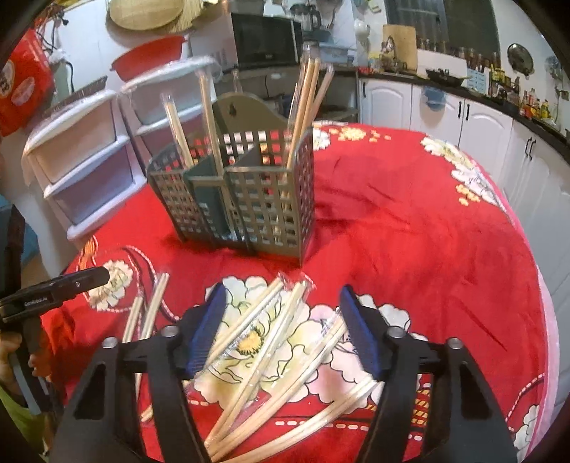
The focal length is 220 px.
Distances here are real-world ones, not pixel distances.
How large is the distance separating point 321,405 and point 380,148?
1.457 feet

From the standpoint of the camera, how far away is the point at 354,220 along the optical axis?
0.799ft

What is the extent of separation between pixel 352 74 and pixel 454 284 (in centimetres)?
173.8

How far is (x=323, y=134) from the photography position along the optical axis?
0.457m

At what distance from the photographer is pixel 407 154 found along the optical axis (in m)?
0.371

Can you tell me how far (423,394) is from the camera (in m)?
0.105

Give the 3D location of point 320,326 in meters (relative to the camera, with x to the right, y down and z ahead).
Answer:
(0.032, 0.078, 0.172)

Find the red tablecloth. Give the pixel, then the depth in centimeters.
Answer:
(409,228), 21.9 centimeters

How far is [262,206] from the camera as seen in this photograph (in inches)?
7.60

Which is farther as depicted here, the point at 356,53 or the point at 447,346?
the point at 356,53

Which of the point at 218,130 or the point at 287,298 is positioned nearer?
the point at 287,298

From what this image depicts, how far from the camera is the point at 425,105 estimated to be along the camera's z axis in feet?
3.647

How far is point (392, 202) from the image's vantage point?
0.849ft

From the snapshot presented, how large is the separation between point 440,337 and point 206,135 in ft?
1.004

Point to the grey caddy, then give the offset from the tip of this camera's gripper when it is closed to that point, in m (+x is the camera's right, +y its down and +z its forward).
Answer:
(249,199), offset (-0.031, -0.067, 0.062)

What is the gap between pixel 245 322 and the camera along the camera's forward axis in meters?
0.179

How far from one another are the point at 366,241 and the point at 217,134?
0.684 ft

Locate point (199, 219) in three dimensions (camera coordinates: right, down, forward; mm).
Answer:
(-96, -16, 240)

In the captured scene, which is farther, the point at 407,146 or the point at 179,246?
the point at 407,146
